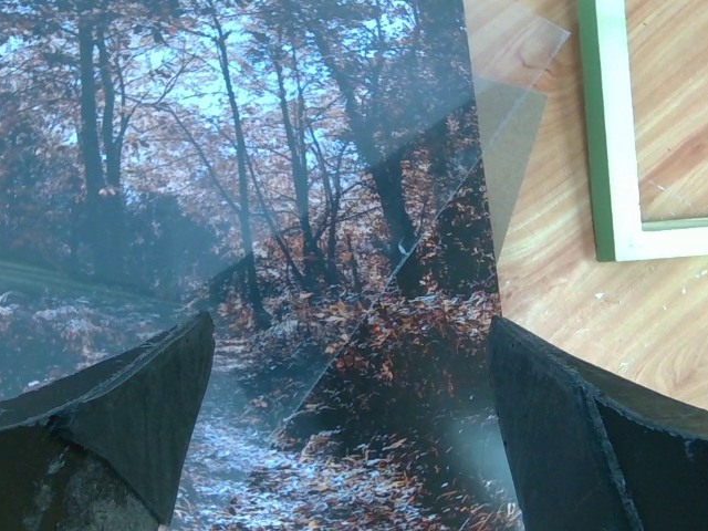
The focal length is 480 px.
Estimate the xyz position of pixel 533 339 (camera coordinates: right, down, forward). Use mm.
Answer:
(46, 19, 122)

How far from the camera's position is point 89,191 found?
27.2cm

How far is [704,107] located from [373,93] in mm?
194

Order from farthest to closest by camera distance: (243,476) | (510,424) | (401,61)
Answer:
(401,61) → (243,476) → (510,424)

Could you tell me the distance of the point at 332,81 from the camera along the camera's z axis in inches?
10.61

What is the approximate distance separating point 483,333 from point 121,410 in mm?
185

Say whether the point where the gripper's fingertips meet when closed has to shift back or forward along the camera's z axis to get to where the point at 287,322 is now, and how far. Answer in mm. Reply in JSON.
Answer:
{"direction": "forward", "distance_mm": 104}

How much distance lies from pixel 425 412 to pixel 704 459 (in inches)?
7.32

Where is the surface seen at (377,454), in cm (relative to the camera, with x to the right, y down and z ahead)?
(1.2, 9.4, 23.8)

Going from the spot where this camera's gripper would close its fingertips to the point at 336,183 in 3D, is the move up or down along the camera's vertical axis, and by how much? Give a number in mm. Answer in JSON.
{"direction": "up", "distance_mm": 64}

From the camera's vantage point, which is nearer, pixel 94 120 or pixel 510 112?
pixel 510 112

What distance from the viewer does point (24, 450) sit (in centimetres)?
6.3

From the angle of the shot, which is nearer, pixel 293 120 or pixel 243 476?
pixel 243 476

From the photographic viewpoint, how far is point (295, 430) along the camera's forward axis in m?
0.245

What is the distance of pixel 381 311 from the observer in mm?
249

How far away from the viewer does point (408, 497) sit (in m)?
0.233

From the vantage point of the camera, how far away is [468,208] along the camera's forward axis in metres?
0.250

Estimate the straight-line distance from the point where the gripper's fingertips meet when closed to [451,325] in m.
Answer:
0.107

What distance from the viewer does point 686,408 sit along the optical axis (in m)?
0.083

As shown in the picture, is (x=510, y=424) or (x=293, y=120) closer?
(x=510, y=424)

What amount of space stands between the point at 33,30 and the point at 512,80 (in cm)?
28.8

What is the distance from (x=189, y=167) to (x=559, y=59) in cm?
22.5

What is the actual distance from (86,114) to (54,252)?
8.3 cm

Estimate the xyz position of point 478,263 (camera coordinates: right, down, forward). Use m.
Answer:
(0.064, -0.001, 0.245)

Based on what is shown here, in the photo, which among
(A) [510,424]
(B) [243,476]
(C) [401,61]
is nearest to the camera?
(A) [510,424]

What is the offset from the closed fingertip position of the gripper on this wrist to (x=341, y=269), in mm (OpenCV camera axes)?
(-5, -17, 105)

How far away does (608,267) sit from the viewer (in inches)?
10.56
